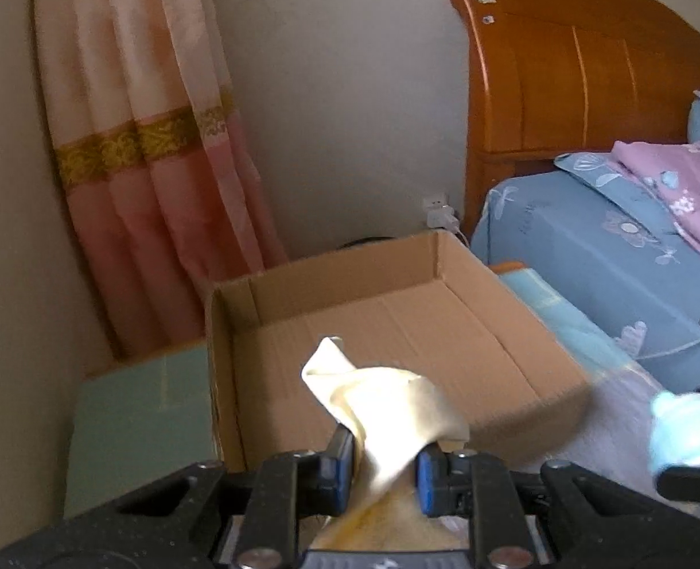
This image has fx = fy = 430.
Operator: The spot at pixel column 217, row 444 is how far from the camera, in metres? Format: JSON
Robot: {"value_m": 0.25}
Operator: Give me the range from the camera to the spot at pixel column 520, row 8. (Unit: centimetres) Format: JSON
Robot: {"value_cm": 92}
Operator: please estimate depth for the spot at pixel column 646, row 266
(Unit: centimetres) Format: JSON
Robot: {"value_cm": 72}
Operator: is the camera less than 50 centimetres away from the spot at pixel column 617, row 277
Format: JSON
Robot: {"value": false}
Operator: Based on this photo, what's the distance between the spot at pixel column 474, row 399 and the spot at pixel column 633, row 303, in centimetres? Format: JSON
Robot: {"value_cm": 56}
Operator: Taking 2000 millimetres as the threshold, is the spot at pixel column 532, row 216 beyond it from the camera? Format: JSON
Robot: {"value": false}
